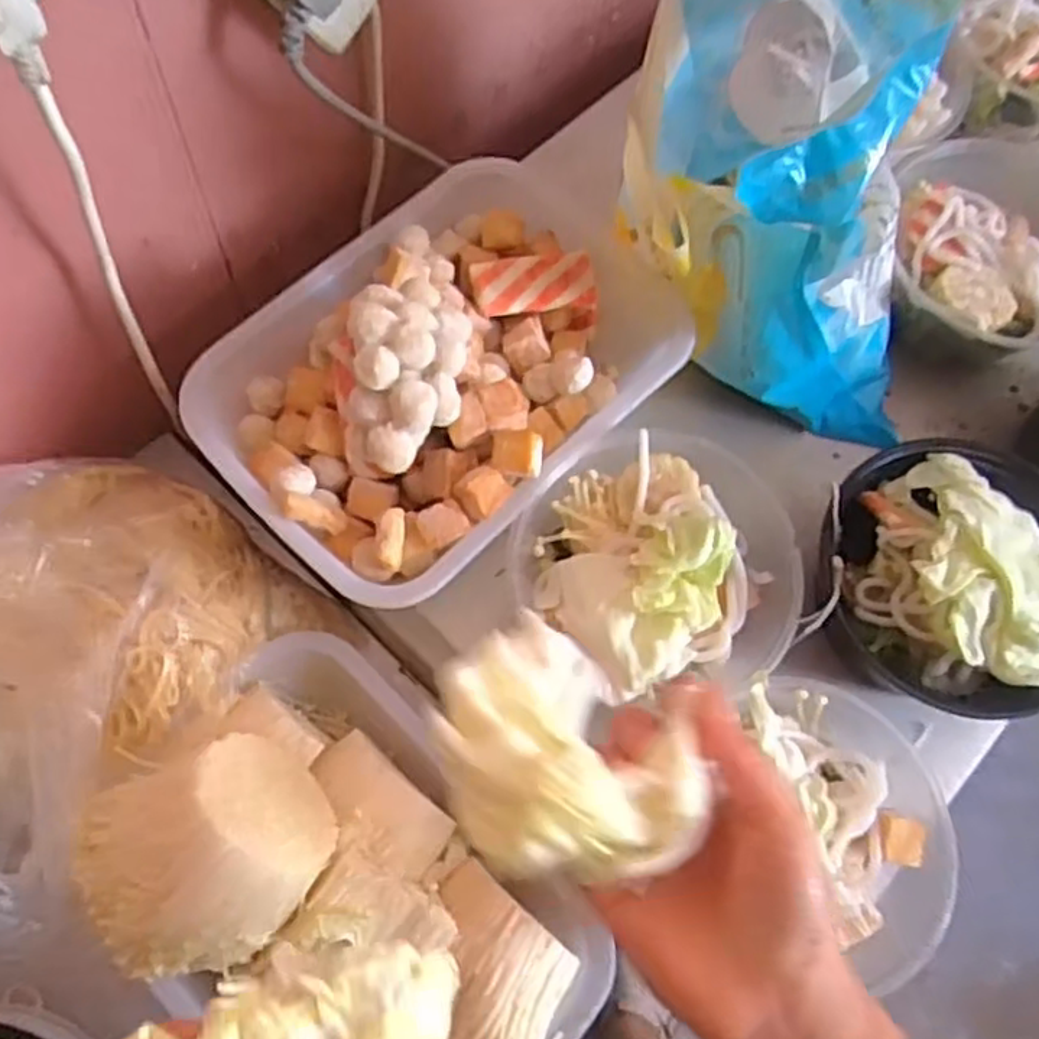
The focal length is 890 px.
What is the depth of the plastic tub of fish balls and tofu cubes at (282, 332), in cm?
55.2
